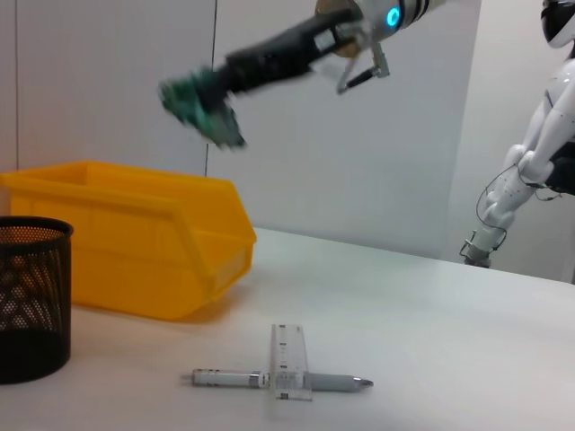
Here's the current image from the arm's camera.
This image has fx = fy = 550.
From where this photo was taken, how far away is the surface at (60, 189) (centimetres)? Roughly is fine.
51 cm

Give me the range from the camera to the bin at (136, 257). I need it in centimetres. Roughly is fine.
51 cm

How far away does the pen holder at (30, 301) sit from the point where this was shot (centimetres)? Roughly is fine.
39 cm

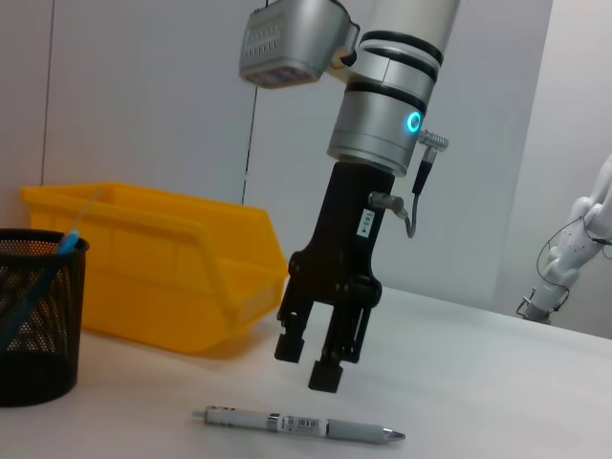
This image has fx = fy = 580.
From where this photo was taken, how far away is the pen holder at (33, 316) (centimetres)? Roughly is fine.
39 cm

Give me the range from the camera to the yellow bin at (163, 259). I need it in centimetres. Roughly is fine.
49 cm

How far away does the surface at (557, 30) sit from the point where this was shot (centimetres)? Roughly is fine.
232 cm

